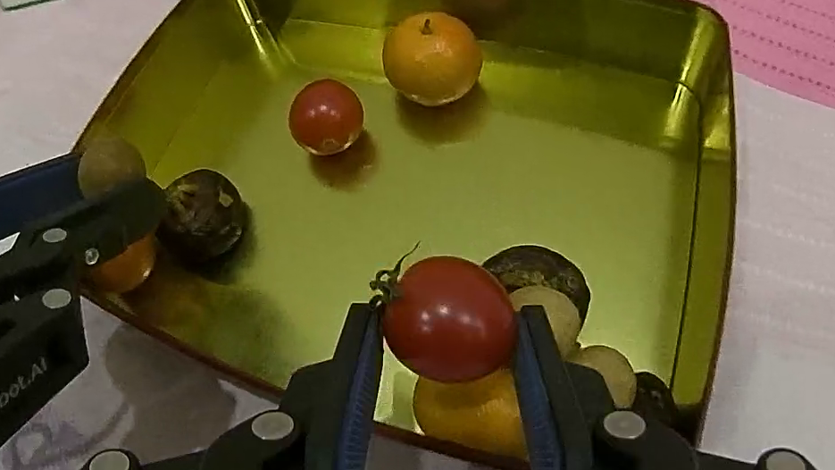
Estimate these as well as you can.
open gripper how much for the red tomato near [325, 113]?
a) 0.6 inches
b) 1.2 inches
b
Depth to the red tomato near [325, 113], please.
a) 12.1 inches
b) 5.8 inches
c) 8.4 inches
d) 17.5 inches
c
